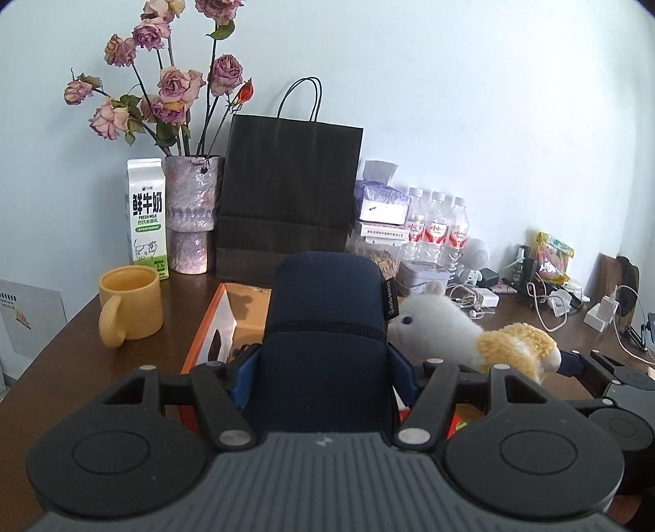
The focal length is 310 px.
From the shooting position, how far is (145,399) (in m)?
0.072

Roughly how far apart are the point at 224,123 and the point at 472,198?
629mm

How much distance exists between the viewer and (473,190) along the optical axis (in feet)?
2.322

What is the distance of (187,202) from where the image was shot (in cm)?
52.6

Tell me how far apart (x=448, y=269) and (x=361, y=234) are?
0.299 meters

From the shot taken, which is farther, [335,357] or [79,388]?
[79,388]

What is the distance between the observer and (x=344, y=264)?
15.4cm

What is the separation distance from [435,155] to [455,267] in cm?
28.6

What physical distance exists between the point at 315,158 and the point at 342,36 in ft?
1.073

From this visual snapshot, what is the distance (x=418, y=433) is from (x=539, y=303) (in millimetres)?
856

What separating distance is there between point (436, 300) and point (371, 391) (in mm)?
107

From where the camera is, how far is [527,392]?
0.242ft

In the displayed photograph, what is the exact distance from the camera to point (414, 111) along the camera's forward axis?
62.4 centimetres

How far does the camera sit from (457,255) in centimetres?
71.7

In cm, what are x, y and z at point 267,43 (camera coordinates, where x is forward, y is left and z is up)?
(53.1, 12.8, 51.0)

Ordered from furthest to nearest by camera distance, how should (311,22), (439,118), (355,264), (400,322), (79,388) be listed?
1. (439,118)
2. (311,22)
3. (79,388)
4. (400,322)
5. (355,264)

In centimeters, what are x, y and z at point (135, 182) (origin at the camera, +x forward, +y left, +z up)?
(44.8, 33.6, 16.1)

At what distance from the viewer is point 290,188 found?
560 millimetres

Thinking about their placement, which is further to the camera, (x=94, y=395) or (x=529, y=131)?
(x=529, y=131)

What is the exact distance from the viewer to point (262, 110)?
1.933ft

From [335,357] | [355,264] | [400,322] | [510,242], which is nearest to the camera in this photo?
[335,357]

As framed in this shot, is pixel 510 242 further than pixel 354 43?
Yes

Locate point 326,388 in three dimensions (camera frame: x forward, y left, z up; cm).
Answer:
(11.3, 0.0, -4.5)
